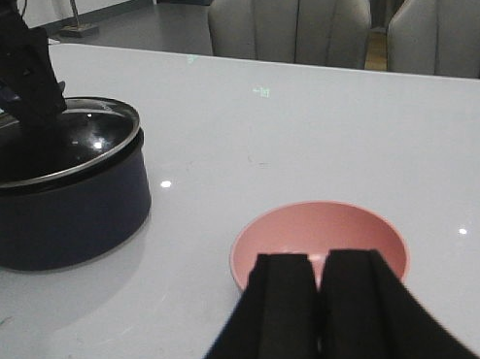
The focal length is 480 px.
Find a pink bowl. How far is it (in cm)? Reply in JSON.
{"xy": [311, 227], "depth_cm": 42.8}
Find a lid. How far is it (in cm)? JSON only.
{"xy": [94, 127], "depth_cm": 47.1}
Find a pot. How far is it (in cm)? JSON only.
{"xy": [75, 193], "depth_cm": 40.2}
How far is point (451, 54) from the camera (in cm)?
126.5
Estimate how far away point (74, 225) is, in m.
0.417
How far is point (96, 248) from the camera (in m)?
0.442
